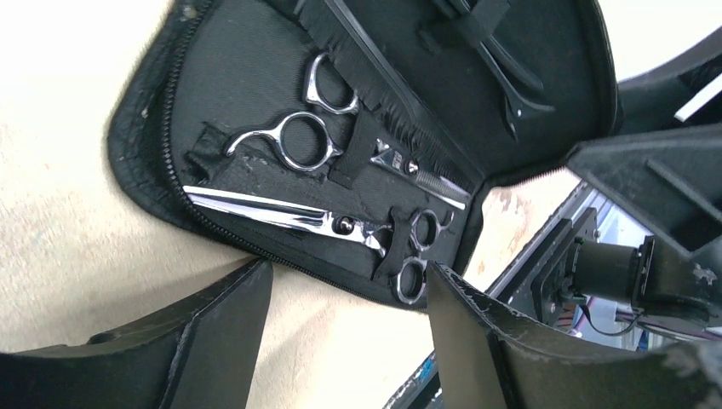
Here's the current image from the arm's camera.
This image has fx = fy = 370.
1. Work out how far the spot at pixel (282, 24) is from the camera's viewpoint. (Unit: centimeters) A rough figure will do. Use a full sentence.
From the lens, the spot at pixel (282, 24) is about 14 cm away.
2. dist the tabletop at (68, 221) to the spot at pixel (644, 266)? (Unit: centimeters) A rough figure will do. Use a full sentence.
Measured point to point, the tabletop at (68, 221) and the spot at pixel (644, 266) are 44 cm apart.
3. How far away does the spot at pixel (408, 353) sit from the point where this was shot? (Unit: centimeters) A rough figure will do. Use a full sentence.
From the lens, the spot at pixel (408, 353) is about 23 cm away.
